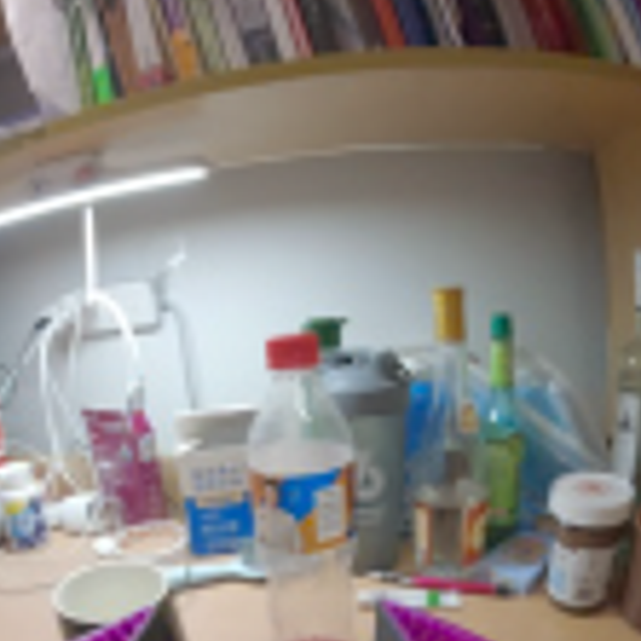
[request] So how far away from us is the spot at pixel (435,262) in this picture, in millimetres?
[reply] Its depth is about 755 mm.
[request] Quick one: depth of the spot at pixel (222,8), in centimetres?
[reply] That's 41.6 cm.
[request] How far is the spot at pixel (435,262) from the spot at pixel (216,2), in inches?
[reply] My estimate is 19.2 in.
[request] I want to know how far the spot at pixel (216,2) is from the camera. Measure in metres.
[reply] The spot at pixel (216,2) sits about 0.416 m away.
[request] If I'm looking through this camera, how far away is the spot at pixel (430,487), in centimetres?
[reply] Roughly 45.1 cm from the viewpoint.
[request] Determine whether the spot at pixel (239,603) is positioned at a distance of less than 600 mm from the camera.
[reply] Yes.
